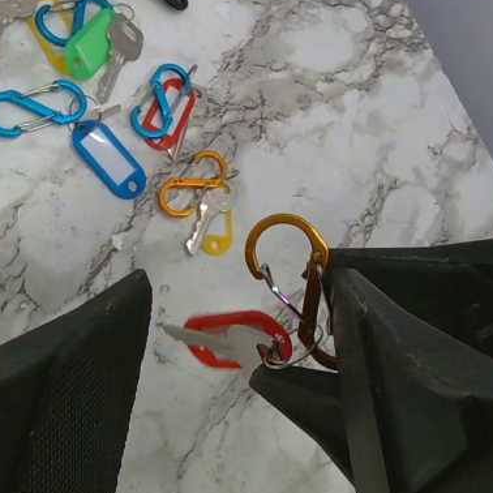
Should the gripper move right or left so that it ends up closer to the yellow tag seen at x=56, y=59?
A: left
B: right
A
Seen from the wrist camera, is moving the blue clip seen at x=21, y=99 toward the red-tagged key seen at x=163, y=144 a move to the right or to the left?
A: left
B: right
B
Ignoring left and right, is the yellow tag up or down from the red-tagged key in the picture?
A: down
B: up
B
